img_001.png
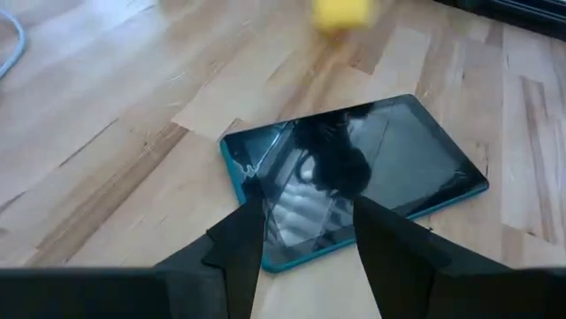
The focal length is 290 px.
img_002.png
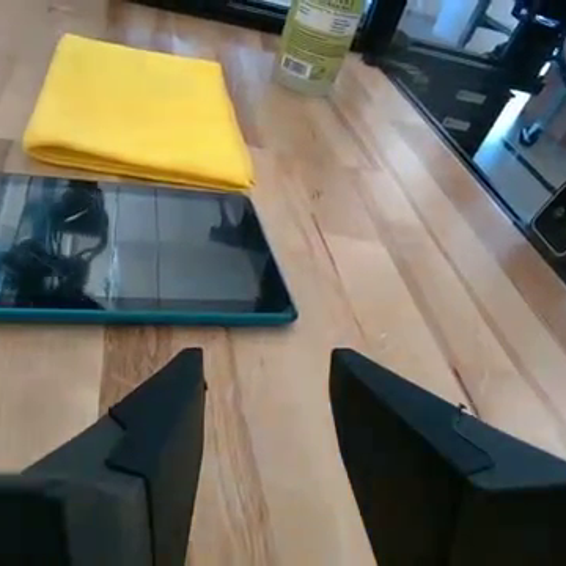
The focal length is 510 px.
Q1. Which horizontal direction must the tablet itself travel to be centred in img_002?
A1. right

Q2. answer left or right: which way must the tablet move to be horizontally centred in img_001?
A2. left

